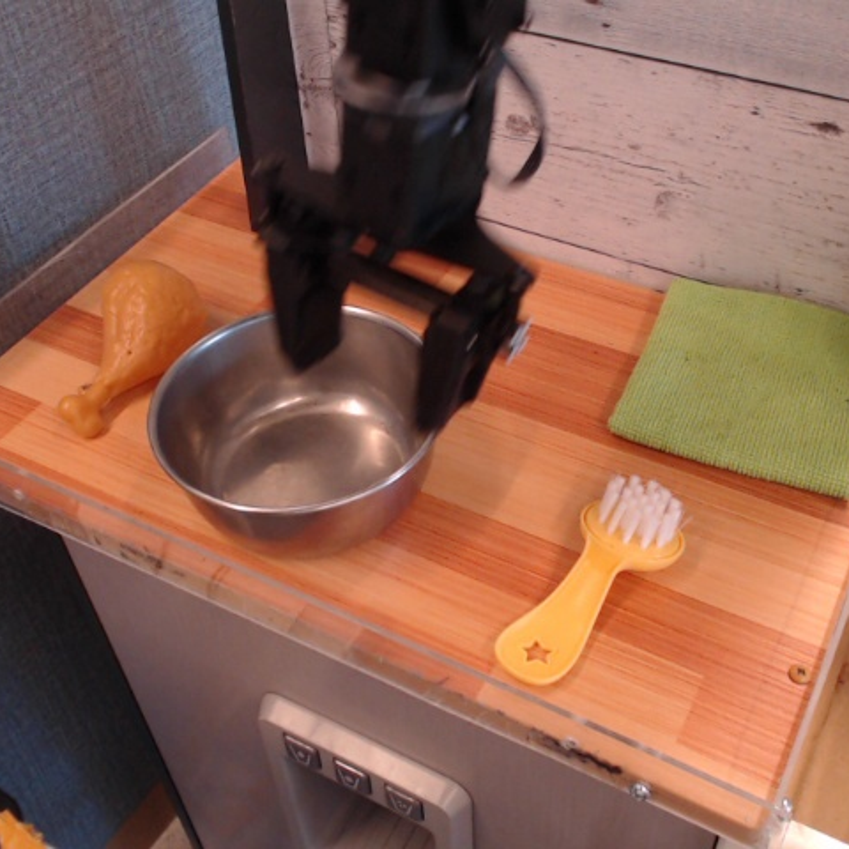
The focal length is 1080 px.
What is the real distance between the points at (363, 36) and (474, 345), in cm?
9.5
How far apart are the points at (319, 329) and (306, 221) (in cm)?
4.3
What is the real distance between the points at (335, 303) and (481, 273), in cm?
7.0
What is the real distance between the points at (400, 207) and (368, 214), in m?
0.013
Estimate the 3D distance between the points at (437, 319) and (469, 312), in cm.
1.1
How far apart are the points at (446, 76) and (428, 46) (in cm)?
1.5
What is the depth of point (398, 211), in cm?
31.9
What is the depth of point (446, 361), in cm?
33.7
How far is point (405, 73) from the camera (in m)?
0.293
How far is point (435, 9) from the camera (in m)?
0.281
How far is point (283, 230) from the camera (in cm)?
34.9
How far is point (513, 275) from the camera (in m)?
0.317
